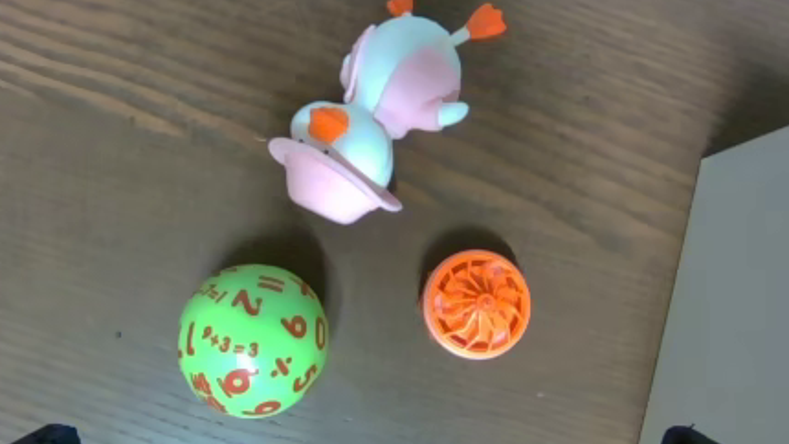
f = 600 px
Prompt: From the camera's view, to catch the green numbered ball before it topples sideways into the pink duck toy, put the support on its left or right side?
Response: right

Prompt: From the camera's view, to catch the green numbered ball before it topples sideways into the pink duck toy, put the support on its right or left side?
Response: right

Prompt: After a quarter turn clockwise of the image, which of the green numbered ball or the pink duck toy lies closer to the right edge?
Response: the pink duck toy

